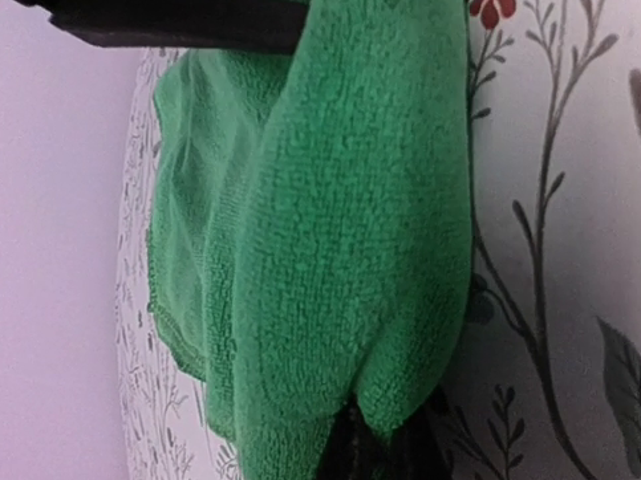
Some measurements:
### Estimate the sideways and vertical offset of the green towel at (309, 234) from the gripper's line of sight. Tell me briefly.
You'd go 0.011 m to the left and 0.051 m up.

